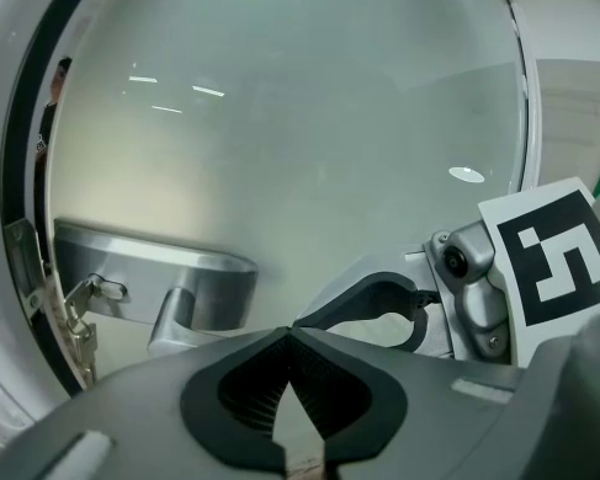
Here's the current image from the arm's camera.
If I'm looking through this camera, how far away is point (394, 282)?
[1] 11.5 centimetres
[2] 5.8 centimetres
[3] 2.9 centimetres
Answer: [1] 11.5 centimetres
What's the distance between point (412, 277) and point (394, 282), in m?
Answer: 0.012 metres
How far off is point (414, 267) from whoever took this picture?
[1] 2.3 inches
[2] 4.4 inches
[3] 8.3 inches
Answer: [2] 4.4 inches
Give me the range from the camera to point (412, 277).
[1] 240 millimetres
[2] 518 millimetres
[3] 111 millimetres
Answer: [3] 111 millimetres
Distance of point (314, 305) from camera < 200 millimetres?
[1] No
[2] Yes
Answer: [2] Yes
